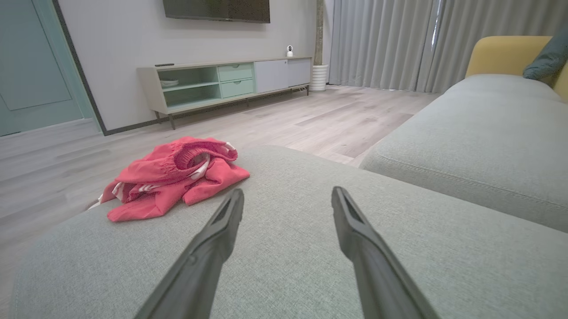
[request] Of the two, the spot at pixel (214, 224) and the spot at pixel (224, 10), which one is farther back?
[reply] the spot at pixel (224, 10)
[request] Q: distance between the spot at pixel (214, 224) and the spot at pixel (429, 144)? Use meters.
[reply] 0.58 meters
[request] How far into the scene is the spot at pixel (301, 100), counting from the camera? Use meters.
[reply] 2.83 meters
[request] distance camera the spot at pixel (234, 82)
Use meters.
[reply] 2.23 meters
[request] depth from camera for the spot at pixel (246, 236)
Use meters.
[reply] 0.25 meters
